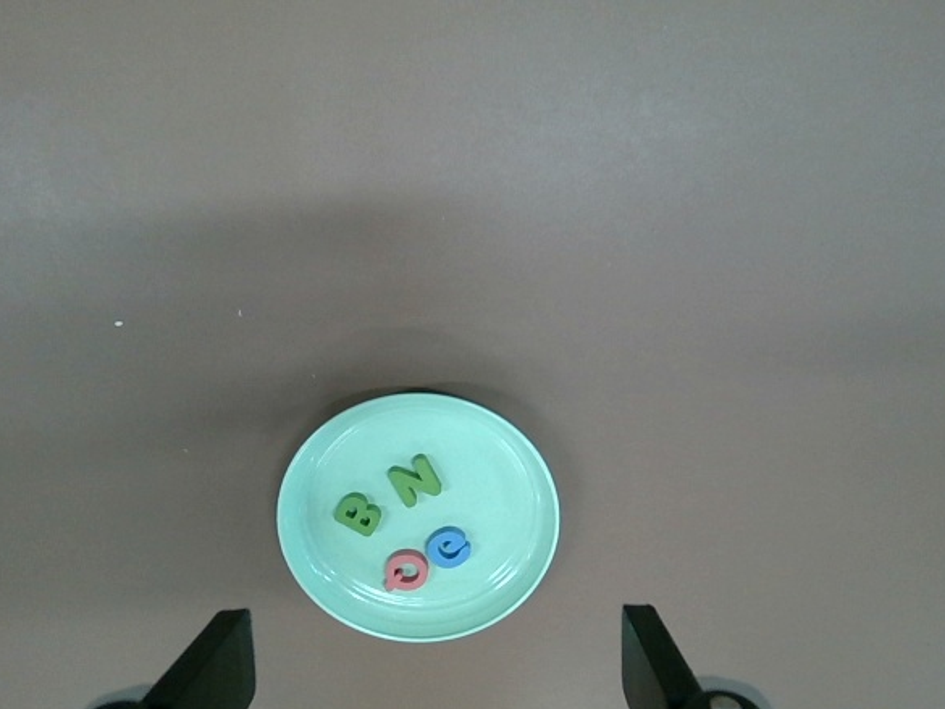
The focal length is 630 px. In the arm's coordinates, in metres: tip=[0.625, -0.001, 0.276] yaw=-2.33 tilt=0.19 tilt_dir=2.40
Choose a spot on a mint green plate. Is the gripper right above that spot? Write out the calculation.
Mint green plate: at (498, 496)
Where the gripper would land: (456, 356)
Error right in the picture: about 0.029 m
Error up in the picture: about -0.105 m
Picture right, in the arm's axes = (cos(yaw), sin(yaw)) = (cos(-2.33), sin(-2.33)) = (-0.688, -0.725)
Picture up, in the arm's axes = (-sin(yaw), cos(yaw)) = (0.725, -0.688)
Move = error right * picture right + error up * picture up = 0.029 * (-0.688, -0.725) + (-0.105) * (0.725, -0.688) = (-0.096, 0.051) m
Goal = tip + move = (0.625, -0.001) + (-0.096, 0.051) = (0.529, 0.050) m
Length of the move = sqrt((-0.096)^2 + 0.051^2) = 0.109 m
Lined up (within 0.02 m)? 0.109 >= 0.02, so no
